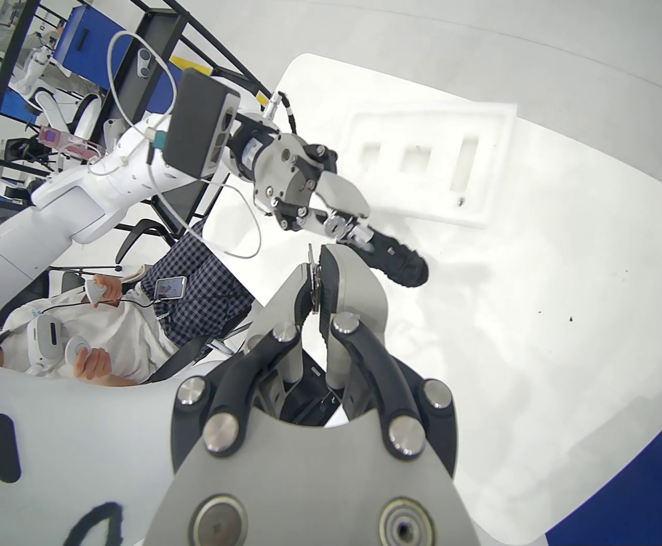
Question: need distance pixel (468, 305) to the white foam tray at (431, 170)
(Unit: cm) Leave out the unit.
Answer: 25.1

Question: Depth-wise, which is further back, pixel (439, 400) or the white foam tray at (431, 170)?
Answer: white foam tray at (431, 170)

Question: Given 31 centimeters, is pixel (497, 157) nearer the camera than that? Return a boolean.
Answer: false

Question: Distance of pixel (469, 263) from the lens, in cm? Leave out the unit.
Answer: 42.8

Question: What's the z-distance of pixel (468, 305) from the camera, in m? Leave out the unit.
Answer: 0.424

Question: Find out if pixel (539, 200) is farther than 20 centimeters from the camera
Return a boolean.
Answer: true

